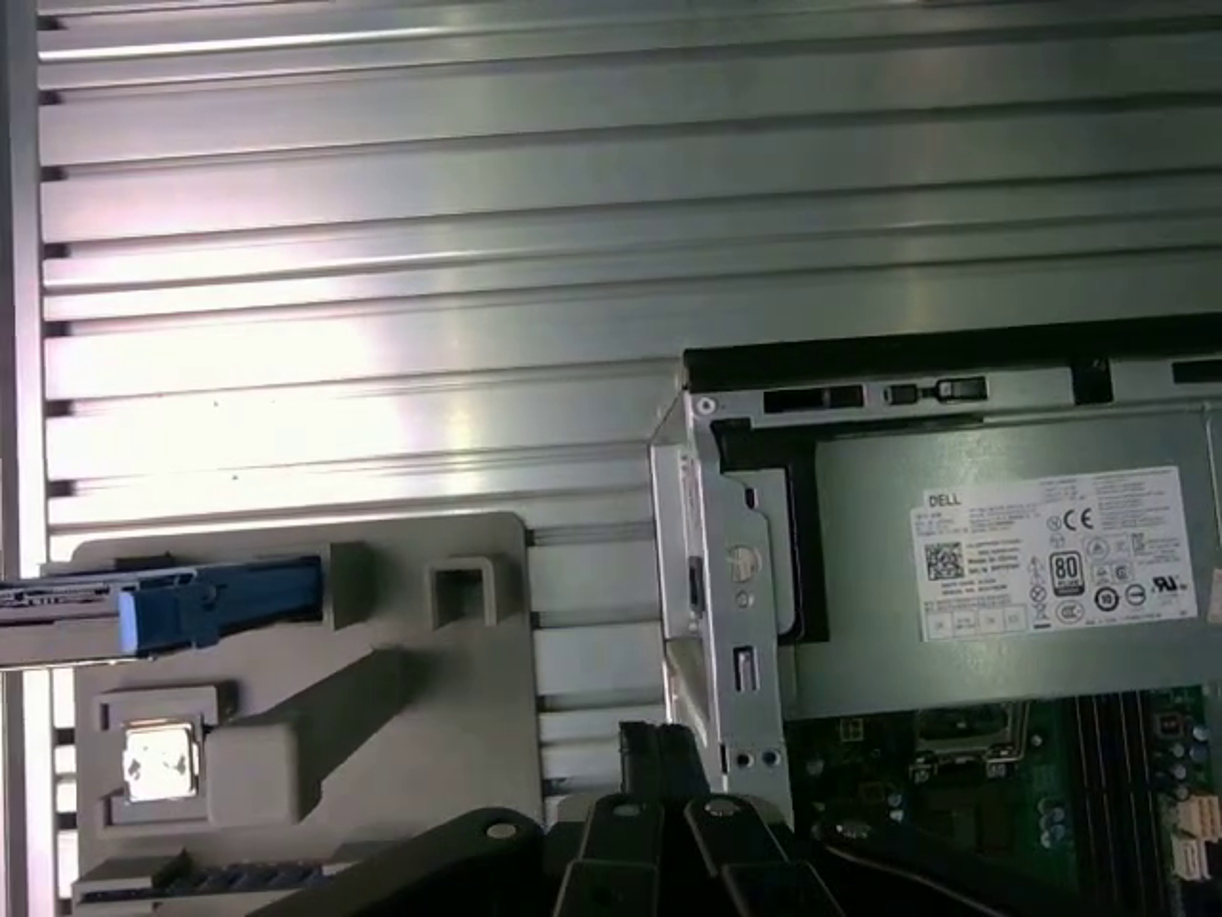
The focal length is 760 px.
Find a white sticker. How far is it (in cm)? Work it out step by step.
Pixel: (993, 574)
Edges: (1045, 479), (1061, 631)
Size in the image = √((1061 − 1045)² + (631 − 479)²) = 153 px
Physical size ≈ 4.2 cm
Depth = focal length × physical size / size in the image = 760 × 4.2 / 153 = 20.9 cm
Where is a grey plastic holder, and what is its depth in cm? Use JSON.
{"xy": [346, 746], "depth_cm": 27.2}
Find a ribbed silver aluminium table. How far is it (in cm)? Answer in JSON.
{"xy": [575, 287], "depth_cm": 37.4}
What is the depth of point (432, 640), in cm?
35.7
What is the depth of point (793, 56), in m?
0.38
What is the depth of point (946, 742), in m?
0.34
